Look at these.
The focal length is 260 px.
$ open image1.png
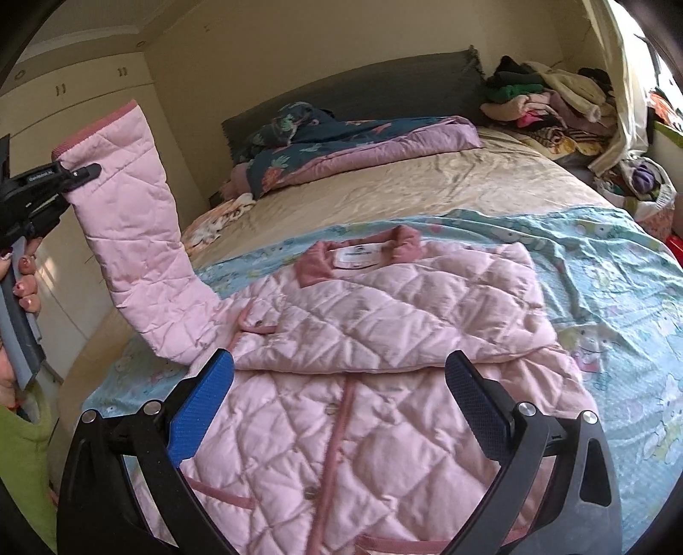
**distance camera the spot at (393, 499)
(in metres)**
0.157m

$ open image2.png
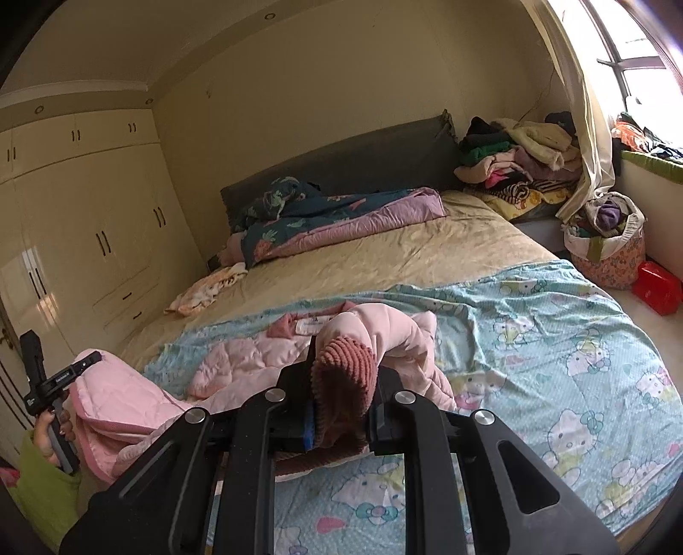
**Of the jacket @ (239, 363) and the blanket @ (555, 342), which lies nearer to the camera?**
the blanket

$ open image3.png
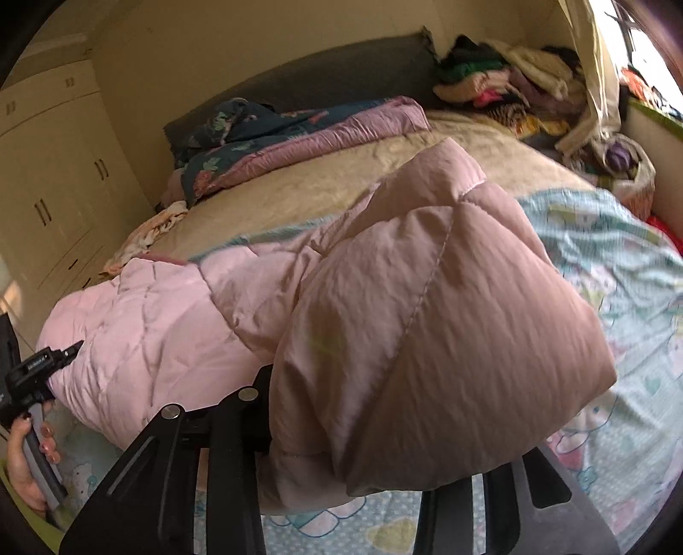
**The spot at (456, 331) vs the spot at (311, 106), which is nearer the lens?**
the spot at (456, 331)

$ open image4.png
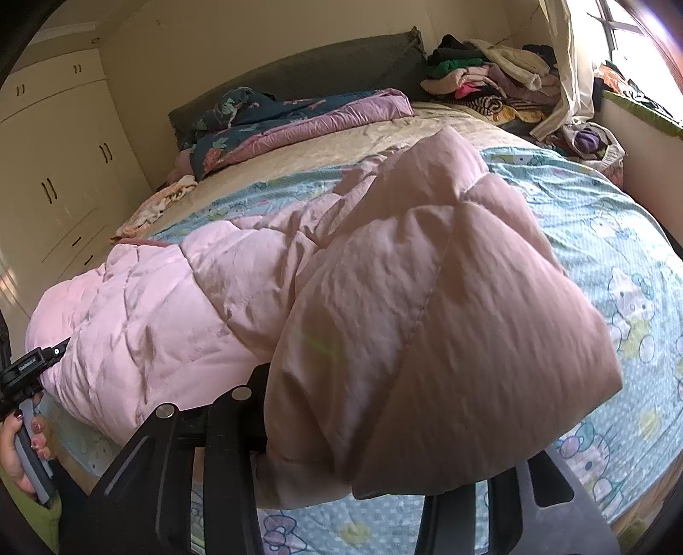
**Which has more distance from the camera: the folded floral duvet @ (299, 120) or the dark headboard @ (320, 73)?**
the dark headboard

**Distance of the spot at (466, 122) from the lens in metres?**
0.737m

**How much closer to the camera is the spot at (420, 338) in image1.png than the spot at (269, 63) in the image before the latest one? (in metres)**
1.142m

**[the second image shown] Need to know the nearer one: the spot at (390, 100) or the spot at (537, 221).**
the spot at (537, 221)

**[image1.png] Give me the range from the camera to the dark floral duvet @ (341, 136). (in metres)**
1.258m

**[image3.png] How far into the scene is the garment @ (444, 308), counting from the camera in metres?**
0.056m

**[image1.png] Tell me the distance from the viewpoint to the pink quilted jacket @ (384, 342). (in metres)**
0.279m

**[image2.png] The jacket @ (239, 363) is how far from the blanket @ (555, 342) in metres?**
0.625m

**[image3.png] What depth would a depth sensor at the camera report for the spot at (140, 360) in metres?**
0.134m

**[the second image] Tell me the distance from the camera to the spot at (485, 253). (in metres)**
0.750m

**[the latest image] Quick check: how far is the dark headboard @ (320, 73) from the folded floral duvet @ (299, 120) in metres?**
0.797m

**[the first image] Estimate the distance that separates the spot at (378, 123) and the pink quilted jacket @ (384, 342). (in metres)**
1.302m

